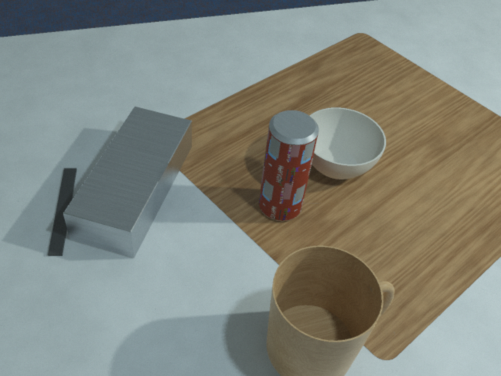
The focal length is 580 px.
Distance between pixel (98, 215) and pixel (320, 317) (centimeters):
26 cm
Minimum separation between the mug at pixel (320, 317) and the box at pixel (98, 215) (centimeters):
17 cm
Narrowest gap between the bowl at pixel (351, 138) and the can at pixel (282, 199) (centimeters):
3 cm
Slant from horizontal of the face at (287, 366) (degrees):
87°
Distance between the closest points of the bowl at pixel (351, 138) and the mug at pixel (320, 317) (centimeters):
16 cm
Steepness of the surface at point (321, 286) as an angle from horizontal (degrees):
87°
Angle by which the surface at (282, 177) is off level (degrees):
90°
